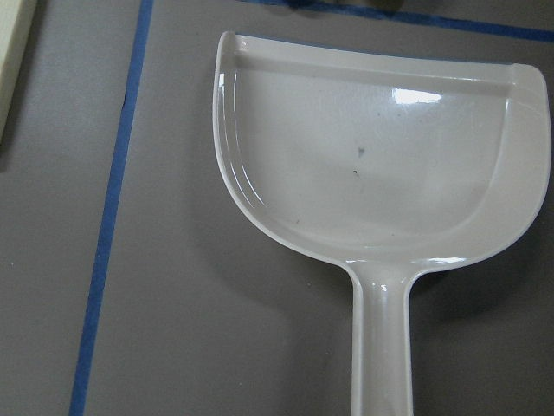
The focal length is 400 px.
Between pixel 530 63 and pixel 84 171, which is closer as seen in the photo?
pixel 84 171

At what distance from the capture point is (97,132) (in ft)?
0.969

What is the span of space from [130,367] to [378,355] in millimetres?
168

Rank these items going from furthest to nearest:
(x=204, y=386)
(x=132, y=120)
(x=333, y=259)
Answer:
(x=132, y=120) > (x=204, y=386) > (x=333, y=259)

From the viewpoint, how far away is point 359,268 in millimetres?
233

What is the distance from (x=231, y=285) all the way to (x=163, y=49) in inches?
7.25

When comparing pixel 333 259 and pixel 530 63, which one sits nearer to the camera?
pixel 333 259

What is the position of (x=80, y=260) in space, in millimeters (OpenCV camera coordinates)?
(-139, 35, 283)

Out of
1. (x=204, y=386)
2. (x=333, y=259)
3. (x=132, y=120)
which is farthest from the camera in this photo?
(x=132, y=120)

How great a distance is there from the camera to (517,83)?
0.301 meters

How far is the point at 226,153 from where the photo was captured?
280 millimetres

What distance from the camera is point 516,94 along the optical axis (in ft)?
0.990

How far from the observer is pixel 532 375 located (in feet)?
0.924

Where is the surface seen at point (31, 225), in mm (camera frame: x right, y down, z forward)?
(-175, 11, 286)

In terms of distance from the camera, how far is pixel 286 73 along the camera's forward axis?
30.4cm

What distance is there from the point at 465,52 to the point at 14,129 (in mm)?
345

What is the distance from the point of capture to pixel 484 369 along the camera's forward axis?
11.07 inches

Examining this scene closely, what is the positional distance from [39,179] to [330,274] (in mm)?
220

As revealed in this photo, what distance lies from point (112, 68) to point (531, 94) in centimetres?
31.3

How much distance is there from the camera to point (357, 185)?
294 mm

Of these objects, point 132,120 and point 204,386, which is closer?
point 204,386

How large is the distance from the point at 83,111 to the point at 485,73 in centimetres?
30.3

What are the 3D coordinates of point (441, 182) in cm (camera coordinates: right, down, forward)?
(12.0, -2.1, 29.6)
